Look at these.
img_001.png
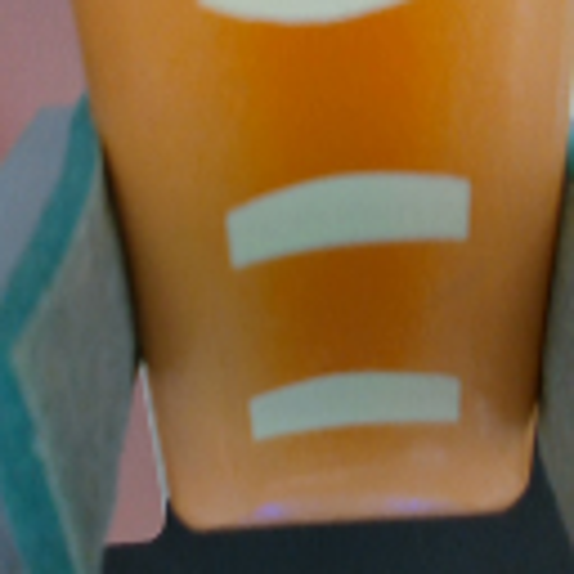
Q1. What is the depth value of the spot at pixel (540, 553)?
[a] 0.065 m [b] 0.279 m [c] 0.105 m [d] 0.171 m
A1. b

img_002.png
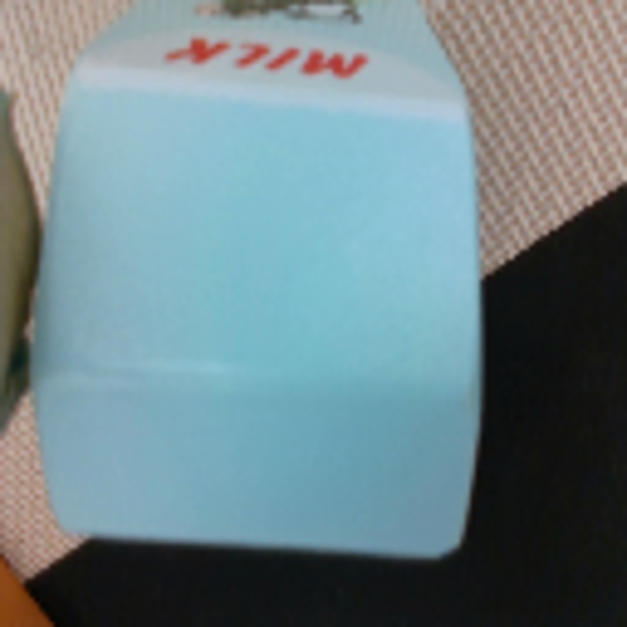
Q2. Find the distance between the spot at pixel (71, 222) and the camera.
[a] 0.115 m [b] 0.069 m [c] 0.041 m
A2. b

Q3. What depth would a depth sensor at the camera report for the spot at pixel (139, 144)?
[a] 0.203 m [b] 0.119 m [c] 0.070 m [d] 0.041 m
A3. c

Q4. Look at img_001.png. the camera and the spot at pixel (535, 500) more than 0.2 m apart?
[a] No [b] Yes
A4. b

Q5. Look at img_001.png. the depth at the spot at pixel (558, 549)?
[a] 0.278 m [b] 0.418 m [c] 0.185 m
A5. a

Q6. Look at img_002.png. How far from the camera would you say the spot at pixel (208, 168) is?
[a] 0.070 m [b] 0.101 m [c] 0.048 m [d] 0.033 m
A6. a

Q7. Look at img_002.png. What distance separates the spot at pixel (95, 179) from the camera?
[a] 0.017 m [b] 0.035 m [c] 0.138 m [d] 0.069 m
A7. d

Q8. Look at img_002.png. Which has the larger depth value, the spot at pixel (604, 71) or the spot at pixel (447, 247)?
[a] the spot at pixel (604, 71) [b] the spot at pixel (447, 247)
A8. a

